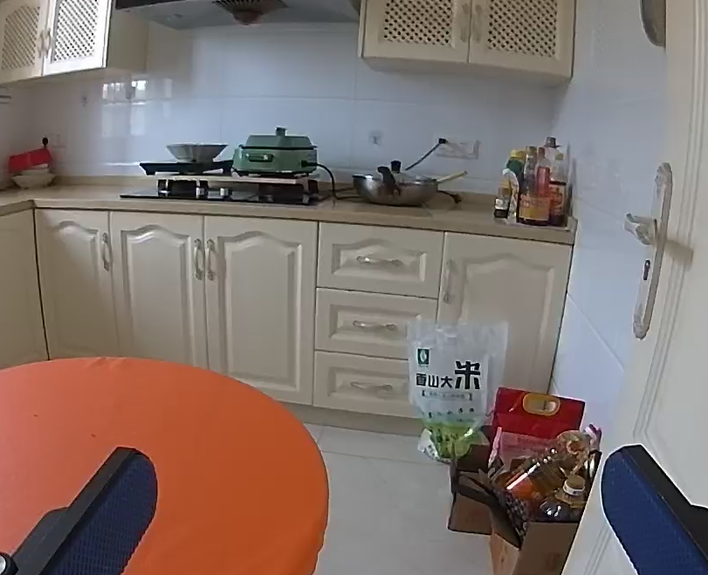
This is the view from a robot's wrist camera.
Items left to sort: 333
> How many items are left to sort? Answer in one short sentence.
There are 333 items left to sort.
> At what distance from the camera does the spot @ (457, 383) appear? (Unit: m) Tell me briefly.
Around 1.76 metres.
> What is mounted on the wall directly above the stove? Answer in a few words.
A range hood
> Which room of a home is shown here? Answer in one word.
Kitchen
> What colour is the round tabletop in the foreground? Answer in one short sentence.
The round tabletop is orange.
